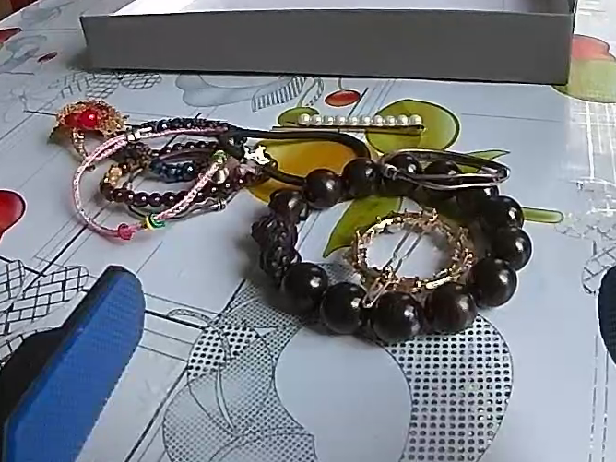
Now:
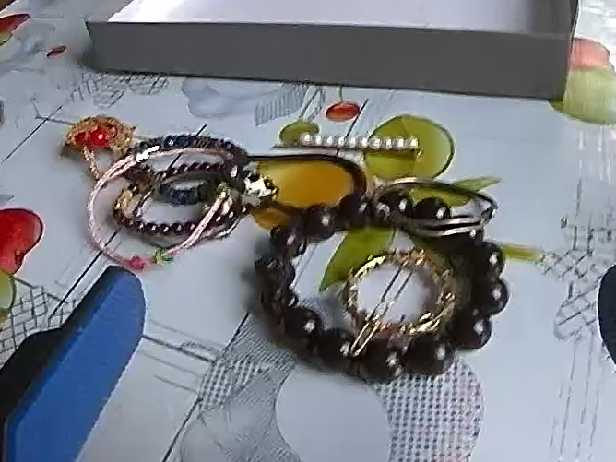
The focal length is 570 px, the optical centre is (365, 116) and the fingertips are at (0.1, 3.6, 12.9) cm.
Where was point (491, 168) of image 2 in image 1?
[498, 142]
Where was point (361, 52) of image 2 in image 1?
[362, 36]
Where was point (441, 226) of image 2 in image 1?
[455, 181]
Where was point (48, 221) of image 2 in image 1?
[30, 201]
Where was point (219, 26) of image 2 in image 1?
[217, 14]
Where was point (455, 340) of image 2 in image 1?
[477, 292]
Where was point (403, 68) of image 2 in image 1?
[404, 51]
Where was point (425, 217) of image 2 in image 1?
[437, 173]
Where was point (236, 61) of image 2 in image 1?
[232, 51]
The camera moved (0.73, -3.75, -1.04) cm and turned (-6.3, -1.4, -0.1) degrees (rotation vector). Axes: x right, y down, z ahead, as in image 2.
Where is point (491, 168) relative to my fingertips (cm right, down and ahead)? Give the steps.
In image 1: (498, 142)
Lens distortion: small
Without the rotation = (498, 142) rotated by (6.3, 1.4, 0.1) degrees = (513, 79)
Disparity in y = 79 − 168 = -89 px
Pixels from centre = 79 − 116 = -37 px
Depth = (focal length × move down − pixels from centre × move ahead) ÷ disparity = (570 × (-3.75) − (-37) × (-1.04)) ÷ (-89) = (-2137.5 − 38.48) ÷ (-89) = -2175.98 ÷ (-89) = 24.4 cm
Right of the camera = (x − centre x) × depth ÷ focal length = (491 − 365) × 24.4 ÷ 570 = 5.4 cm
Down from the camera = (y − centre y) × depth ÷ focal length = (168 − 116) × 24.4 ÷ 570 = 2.2 cm
Offset = (right, down, depth) − fingertips = (5.4, 2.2, 24.4) − (0.1, 3.6, 12.9) = (5.3, -1.4, 11.5) cm
Is that point where the fingertips would close? no
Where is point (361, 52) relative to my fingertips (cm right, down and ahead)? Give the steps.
In image 1: (362, 36)
Lens distortion: small
Without the rotation = (362, 36) rotated by (6.3, 1.4, 0.1) degrees = (376, -29)
Disparity in y = -29 − 52 = -81 px
Pixels from centre = -29 − 116 = -145 px
Depth = (focal length × move down − pixels from centre × move ahead) ÷ disparity = (570 × (-3.75) − (-145) × (-1.04)) ÷ (-81) = (-2137.5 − 150.8) ÷ (-81) = -2288.3 ÷ (-81) = 28.3 cm
Right of the camera = (x − centre x) × depth ÷ focal length = (361 − 365) × 28.3 ÷ 570 = -0.2 cm
Down from the camera = (y − centre y) × depth ÷ focal length = (52 − 116) × 28.3 ÷ 570 = -3.2 cm
Offset = (right, down, depth) − fingertips = (-0.2, -3.2, 28.3) − (0.1, 3.6, 12.9) = (-0.3, -6.8, 15.4) cm
Is that point where the fingertips would close? no
